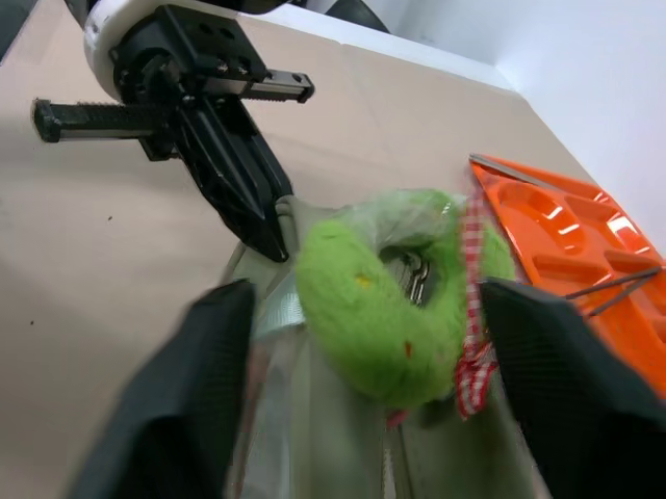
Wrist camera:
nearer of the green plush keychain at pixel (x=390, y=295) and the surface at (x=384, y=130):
the green plush keychain at pixel (x=390, y=295)
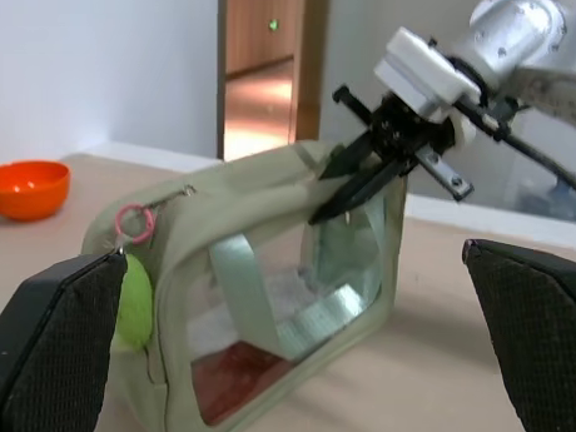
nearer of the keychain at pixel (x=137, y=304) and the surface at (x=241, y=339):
the keychain at pixel (x=137, y=304)
